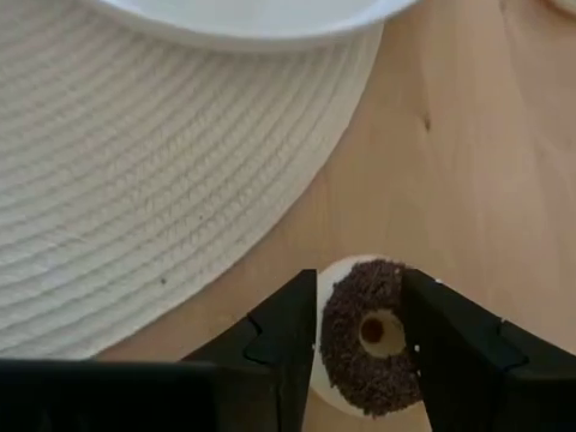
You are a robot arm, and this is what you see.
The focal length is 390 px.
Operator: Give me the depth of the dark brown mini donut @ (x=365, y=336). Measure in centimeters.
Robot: around 10.2 cm
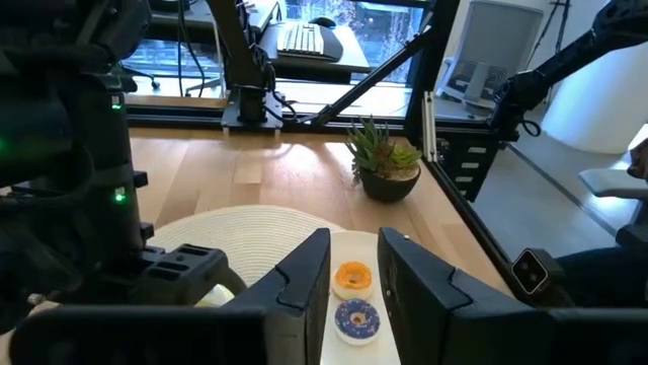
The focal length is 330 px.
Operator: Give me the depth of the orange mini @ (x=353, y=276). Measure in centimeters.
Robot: around 39.5 cm
